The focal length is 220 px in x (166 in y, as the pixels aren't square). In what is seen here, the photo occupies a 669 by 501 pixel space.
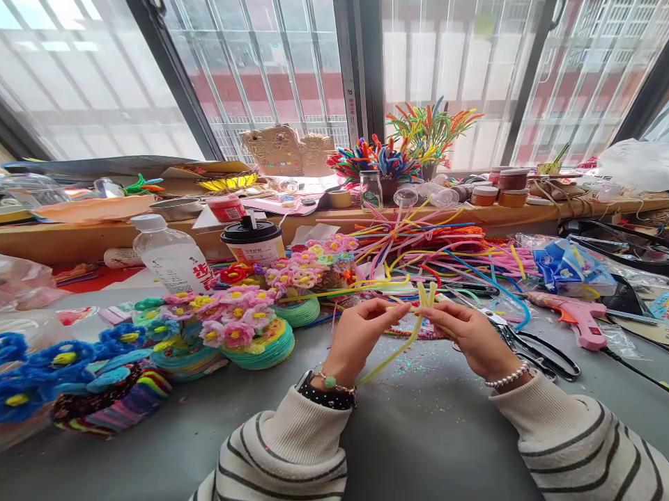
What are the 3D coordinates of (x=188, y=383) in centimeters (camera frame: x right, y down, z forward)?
(-17.1, 21.7, 32.5)

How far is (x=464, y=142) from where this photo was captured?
0.946 metres

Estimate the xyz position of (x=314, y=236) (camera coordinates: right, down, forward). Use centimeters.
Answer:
(-4.1, -4.4, 54.9)

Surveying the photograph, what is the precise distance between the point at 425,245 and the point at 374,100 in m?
0.854

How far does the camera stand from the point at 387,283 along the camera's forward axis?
1.315 ft

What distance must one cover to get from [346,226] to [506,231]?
1.827 feet

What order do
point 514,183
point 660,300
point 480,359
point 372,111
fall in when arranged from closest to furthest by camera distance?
point 480,359, point 660,300, point 514,183, point 372,111

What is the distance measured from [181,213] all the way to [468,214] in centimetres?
70.7

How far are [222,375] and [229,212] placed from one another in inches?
14.61

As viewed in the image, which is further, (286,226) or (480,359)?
(286,226)

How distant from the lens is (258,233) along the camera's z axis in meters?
0.398

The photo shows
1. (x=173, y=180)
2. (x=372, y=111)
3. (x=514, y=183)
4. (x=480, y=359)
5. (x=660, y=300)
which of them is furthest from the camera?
(x=173, y=180)

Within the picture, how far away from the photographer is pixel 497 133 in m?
0.876

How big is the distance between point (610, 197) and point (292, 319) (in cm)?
89.4

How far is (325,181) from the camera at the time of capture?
0.895 m

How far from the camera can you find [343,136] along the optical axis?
996 millimetres

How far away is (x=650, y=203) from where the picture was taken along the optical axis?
41.9cm

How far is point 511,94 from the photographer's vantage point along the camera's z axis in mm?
781

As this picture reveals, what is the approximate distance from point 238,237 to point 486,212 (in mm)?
543

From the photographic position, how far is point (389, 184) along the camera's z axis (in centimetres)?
61.6

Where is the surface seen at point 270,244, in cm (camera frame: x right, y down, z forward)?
(-9.8, -1.4, 39.6)

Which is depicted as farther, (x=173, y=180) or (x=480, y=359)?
(x=173, y=180)

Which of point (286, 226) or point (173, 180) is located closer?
point (286, 226)
